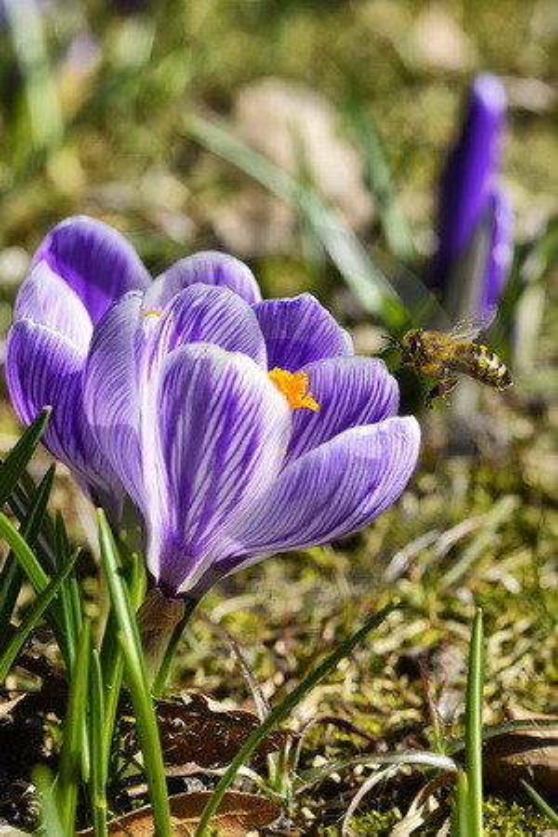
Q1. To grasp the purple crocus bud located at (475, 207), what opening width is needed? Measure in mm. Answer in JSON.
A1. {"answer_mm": 13}

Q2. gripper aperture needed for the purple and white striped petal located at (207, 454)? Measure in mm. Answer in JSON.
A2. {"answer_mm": 16}

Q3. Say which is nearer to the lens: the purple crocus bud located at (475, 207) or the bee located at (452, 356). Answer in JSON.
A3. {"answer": "bee"}

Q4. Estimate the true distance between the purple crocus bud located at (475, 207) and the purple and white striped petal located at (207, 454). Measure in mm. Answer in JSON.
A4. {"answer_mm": 163}

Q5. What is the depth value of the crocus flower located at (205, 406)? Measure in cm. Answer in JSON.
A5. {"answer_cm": 21.5}

